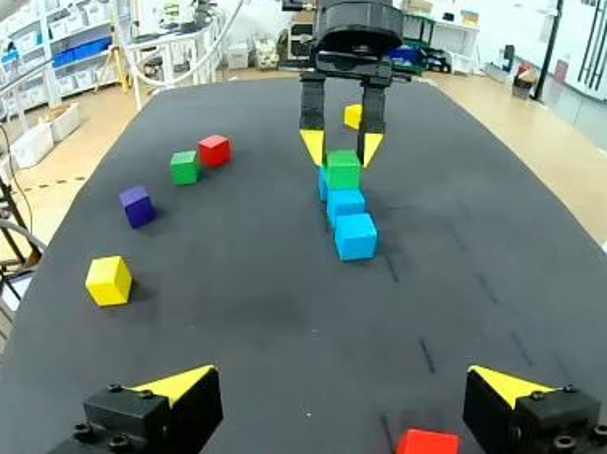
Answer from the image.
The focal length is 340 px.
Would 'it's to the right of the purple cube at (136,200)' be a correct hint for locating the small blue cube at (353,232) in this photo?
yes
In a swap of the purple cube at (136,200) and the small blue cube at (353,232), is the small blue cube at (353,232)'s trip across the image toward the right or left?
left
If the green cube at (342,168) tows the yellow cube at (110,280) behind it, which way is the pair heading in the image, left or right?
right
